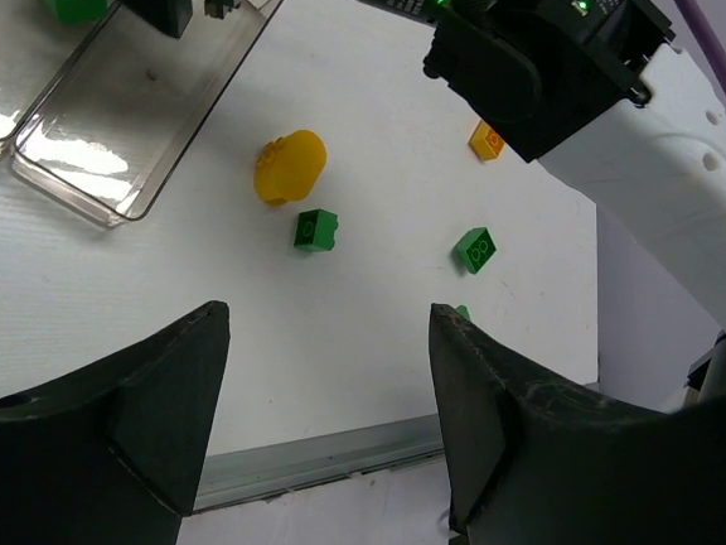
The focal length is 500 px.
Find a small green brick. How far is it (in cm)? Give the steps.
Location: (316, 228)
Edge pixels: (313, 251), (320, 210)
Size in pixels = sqrt((320 - 313)^2 + (251 - 210)^2) = 42 px
True size: about 3.4 cm
Distance from the camera = focal length * true size / size in pixels = 500 * 3.4 / 42 = 40.5 cm
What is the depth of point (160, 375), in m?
0.096
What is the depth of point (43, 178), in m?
0.319
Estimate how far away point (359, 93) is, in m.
0.480
